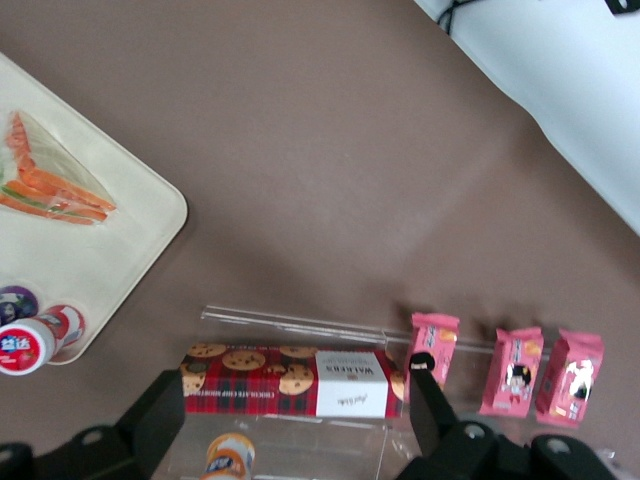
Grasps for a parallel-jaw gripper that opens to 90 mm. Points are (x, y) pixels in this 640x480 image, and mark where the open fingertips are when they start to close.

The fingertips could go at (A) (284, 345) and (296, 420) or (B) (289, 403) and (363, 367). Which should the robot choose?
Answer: A

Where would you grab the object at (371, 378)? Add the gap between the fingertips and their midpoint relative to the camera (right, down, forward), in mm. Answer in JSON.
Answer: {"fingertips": [[285, 421], [295, 344]], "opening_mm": 89, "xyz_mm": [-38, 158, 422]}

